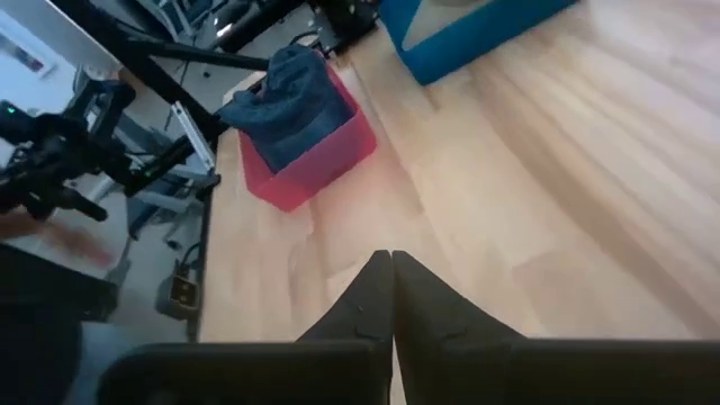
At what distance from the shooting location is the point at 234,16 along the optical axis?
40.23 inches

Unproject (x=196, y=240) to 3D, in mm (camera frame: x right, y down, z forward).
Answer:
(-269, 59, 609)

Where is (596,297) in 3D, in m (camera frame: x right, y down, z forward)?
(0.182, 0.070, 0.274)

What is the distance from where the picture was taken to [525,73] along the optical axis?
43.8cm

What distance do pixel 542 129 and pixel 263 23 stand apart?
0.888m

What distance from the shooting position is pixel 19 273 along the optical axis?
1957mm

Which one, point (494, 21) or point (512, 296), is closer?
point (512, 296)

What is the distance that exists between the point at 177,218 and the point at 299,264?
1884 mm

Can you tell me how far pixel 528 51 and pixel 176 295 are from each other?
554 millimetres

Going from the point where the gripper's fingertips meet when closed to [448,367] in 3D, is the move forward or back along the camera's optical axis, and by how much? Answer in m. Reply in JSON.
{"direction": "back", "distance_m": 0.051}

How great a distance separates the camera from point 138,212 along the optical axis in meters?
1.862

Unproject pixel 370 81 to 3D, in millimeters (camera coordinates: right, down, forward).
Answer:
(24, -206, 608)

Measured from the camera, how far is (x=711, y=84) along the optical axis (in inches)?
12.53

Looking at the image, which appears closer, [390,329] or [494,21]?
[390,329]

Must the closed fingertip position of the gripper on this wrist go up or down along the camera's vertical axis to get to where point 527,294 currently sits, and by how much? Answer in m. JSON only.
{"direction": "down", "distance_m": 0.056}

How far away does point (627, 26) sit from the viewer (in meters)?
0.399

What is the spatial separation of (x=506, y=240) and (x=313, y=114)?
30.2 cm

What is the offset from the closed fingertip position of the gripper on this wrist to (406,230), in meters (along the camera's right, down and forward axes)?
(0.044, 0.009, 0.291)

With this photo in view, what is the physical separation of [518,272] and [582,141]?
0.149 m

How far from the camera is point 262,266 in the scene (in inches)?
19.25

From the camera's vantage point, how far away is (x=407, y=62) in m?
0.492

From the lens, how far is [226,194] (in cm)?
64.6

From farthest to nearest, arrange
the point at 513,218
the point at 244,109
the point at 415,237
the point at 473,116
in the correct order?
the point at 244,109
the point at 473,116
the point at 415,237
the point at 513,218

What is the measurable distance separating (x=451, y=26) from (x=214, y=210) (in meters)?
0.472

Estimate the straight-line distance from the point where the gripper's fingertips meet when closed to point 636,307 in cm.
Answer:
24.7

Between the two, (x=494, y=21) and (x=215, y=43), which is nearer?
(x=494, y=21)

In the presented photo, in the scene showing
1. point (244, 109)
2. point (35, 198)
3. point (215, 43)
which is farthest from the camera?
point (215, 43)
